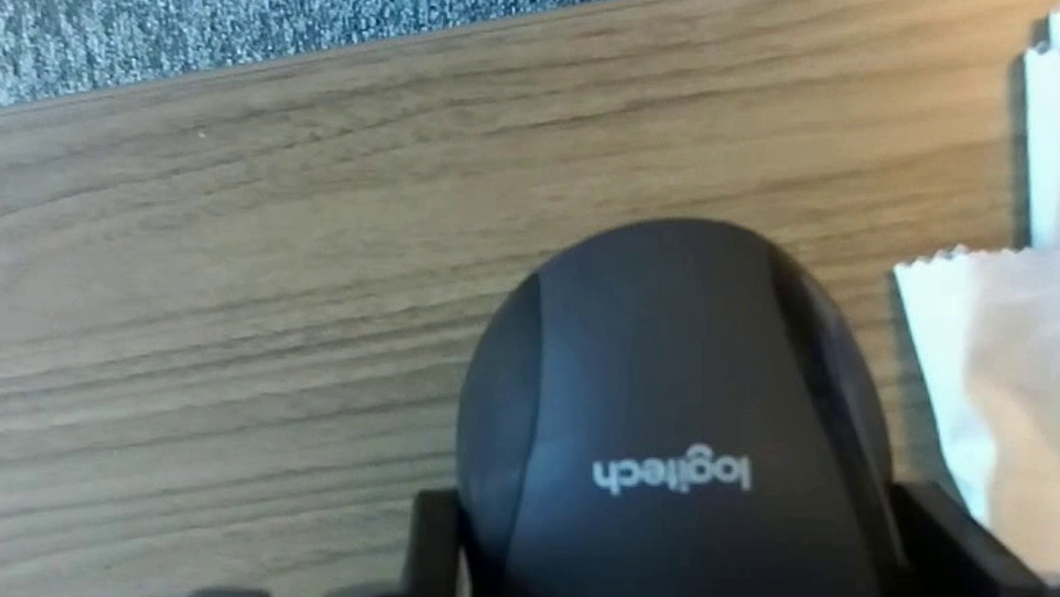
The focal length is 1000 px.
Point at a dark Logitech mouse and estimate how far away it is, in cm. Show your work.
Location: (677, 454)
Edges: (466, 515), (889, 472)
Apparent size = √((889 − 466)² + (515 − 472)²) = 425 px
Actual size ≈ 5.9 cm
Distance = focal length × actual size / apparent size = 1000 × 5.9 / 425 = 13.9 cm
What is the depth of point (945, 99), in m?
0.209
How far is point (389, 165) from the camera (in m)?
0.233
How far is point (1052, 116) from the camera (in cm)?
19.8
